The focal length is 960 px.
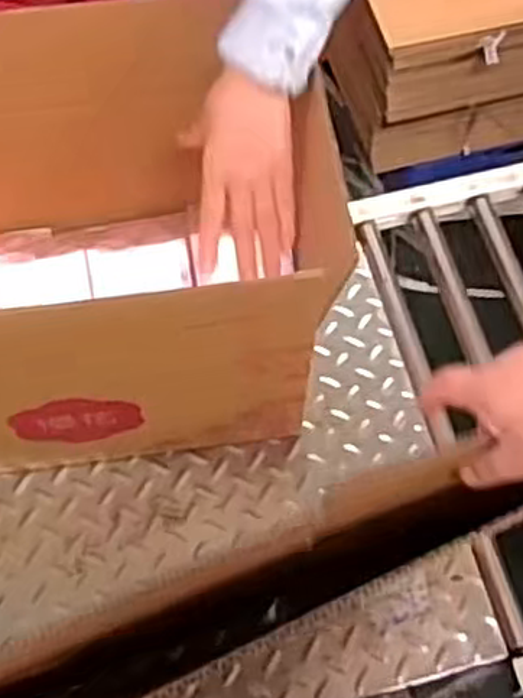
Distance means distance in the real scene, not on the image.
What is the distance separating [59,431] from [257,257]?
25.7 cm

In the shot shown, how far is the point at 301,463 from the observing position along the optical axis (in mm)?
1042

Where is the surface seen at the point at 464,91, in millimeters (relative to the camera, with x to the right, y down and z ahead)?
(332, -421, 1549)

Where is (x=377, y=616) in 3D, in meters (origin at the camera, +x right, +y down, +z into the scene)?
(0.119, 0.273, 0.976)

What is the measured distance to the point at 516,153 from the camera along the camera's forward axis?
170.5 centimetres

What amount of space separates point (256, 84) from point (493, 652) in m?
0.610

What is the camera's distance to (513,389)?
474 millimetres

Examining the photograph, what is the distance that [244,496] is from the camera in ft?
3.357

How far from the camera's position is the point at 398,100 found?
1529mm

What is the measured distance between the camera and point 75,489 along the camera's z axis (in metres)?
1.030

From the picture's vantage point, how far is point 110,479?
3.407 feet

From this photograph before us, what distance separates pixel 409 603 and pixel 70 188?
0.587 m

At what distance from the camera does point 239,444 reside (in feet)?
3.330

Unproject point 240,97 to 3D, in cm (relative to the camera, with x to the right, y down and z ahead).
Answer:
(-1.6, -19.9, 75.5)

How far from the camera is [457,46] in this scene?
56.98 inches
